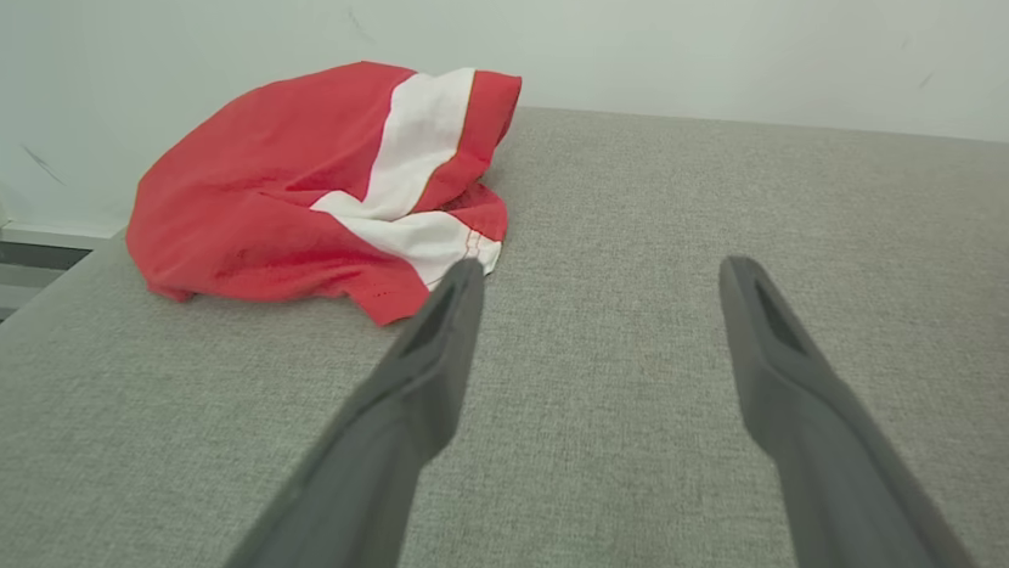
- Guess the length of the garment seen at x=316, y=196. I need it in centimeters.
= 19.5
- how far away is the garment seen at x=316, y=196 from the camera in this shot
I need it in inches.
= 10.3
